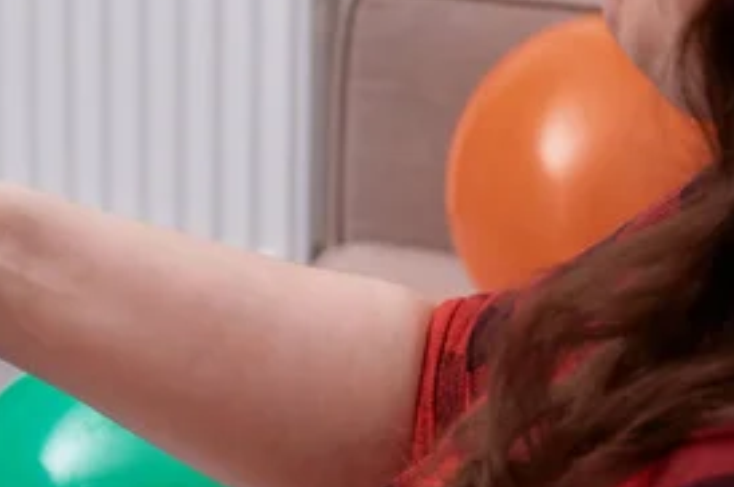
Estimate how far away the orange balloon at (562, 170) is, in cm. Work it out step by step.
Endpoints: (465, 274), (699, 127)
Actual span ~ 16.6 cm
Apparent span = sqrt((699 - 465)**2 + (274 - 127)**2) = 276 px
Focal length ~ 3800 px
Distance from the camera = focal length * actual span / apparent span = 3800 * 16.6 / 276 = 228.6 cm
